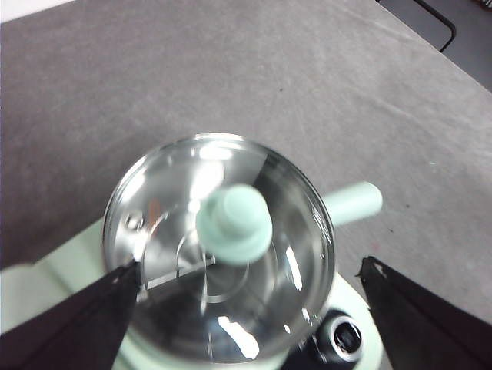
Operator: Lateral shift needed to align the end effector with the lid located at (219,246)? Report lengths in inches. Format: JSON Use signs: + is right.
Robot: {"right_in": -0.8}
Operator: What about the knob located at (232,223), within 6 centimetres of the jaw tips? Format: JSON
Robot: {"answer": false}
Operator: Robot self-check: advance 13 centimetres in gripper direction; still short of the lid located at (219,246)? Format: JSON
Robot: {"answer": false}
